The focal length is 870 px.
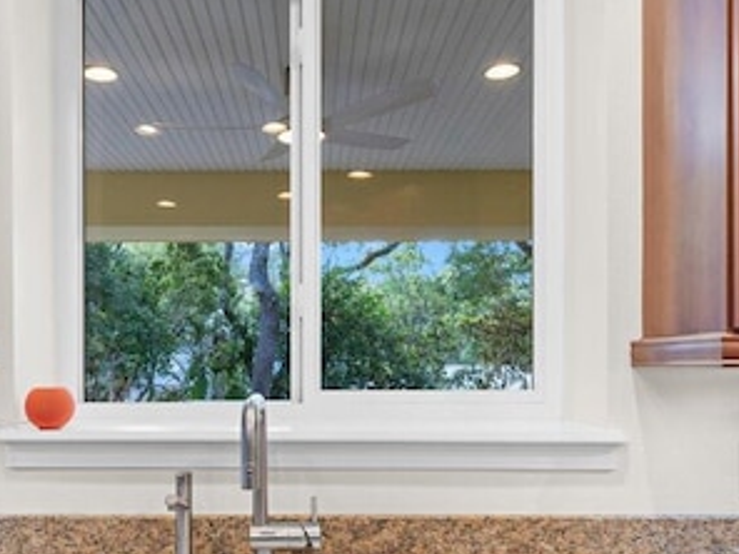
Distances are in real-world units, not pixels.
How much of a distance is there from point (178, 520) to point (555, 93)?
3.49 feet

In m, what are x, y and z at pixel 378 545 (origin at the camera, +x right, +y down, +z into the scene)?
(0.01, 0.46, 1.46)

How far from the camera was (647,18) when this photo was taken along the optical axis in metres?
1.57

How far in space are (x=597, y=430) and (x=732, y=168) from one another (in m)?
0.52

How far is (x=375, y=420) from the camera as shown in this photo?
1667 millimetres

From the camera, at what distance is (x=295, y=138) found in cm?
171

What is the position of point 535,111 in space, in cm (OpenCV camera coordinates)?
(32, -31, 175)

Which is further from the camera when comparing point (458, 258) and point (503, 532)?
point (458, 258)

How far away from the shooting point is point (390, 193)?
1756mm

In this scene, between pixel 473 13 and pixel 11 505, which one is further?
pixel 473 13

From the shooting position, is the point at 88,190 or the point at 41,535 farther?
the point at 88,190

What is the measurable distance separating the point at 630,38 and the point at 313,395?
0.85 meters

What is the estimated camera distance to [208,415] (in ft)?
5.41

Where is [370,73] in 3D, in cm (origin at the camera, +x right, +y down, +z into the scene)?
(0, -40, 177)

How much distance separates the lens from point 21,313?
153 centimetres

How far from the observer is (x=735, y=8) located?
1.26 metres

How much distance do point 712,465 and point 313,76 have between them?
102cm

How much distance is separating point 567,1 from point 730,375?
76 cm

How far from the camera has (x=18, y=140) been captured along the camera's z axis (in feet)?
5.07

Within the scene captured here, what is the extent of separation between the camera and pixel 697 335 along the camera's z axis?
1.31 m

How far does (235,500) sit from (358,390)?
0.34 m
